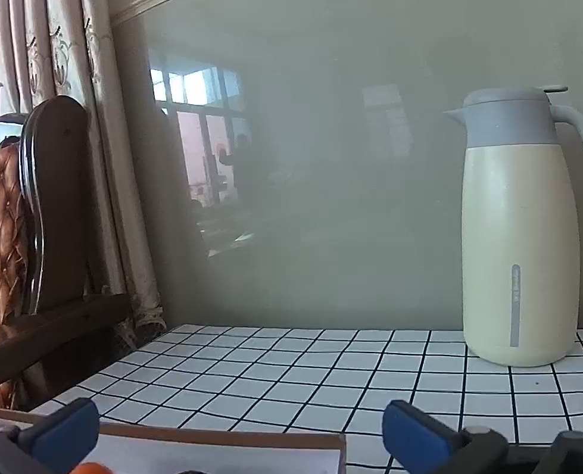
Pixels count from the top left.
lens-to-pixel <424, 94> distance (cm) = 53.1
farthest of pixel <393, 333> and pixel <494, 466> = pixel <393, 333>
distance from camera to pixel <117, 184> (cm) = 68.1
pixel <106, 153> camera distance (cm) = 67.9
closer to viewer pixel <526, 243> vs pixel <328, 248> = pixel <526, 243>
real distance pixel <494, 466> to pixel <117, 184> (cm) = 70.0
